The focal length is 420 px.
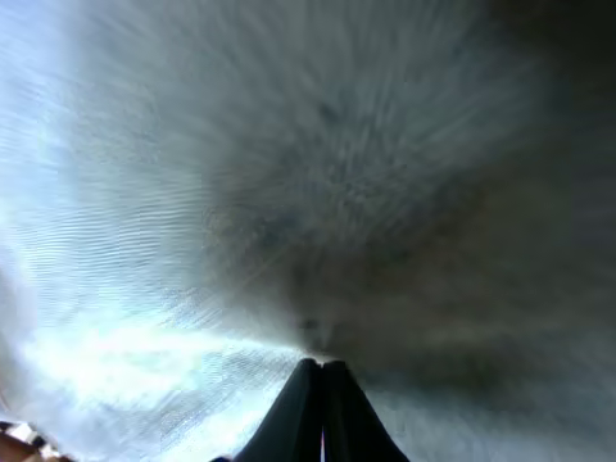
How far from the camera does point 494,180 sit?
0.216 feet

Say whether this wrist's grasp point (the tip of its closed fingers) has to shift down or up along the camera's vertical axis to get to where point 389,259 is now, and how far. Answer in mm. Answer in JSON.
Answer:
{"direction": "up", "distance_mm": 29}

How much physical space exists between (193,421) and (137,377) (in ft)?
0.073

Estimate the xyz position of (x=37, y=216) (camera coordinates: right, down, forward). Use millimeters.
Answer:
(-80, -4, 126)

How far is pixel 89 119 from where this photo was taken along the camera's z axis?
0.099 meters

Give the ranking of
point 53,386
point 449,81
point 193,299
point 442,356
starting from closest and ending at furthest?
point 449,81, point 442,356, point 193,299, point 53,386

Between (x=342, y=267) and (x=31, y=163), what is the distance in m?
0.093

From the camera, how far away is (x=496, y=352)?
0.078 metres

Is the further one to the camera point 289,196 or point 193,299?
point 193,299

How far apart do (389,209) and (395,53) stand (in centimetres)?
2.7

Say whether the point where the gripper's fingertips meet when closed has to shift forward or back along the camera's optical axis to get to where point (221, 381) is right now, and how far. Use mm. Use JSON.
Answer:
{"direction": "forward", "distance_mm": 20}

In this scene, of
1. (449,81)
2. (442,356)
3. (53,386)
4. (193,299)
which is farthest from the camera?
(53,386)

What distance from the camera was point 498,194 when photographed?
6.6 centimetres

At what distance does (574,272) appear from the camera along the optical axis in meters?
0.066

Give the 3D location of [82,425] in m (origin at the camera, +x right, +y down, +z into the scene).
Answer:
(-0.087, 0.075, 0.163)

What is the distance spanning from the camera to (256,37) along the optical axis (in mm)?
71

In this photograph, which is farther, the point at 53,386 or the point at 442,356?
the point at 53,386

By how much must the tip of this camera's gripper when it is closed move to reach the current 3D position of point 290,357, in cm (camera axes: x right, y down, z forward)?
(-0.7, -0.4, 0.7)

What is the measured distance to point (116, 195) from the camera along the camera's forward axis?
0.107m

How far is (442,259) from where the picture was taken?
0.075 meters

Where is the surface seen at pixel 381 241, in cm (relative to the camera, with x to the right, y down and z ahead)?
(1.4, 0.2, 7.9)

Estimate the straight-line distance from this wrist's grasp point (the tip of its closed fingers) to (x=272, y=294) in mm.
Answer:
23

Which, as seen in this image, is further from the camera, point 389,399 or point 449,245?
point 389,399

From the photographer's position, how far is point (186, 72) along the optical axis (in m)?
0.080

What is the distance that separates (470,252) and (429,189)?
0.013 meters

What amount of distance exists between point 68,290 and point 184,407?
0.051 meters

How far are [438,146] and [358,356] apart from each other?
0.164 feet
